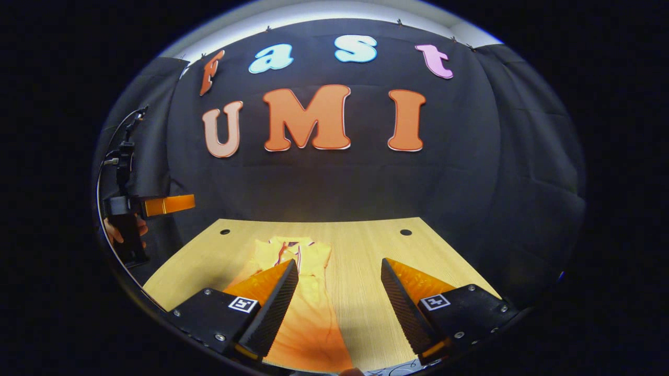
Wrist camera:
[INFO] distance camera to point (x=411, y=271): 0.110 m
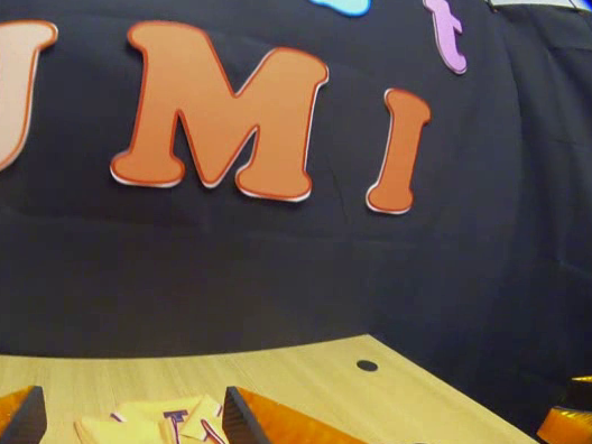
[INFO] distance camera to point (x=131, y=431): 0.404 m
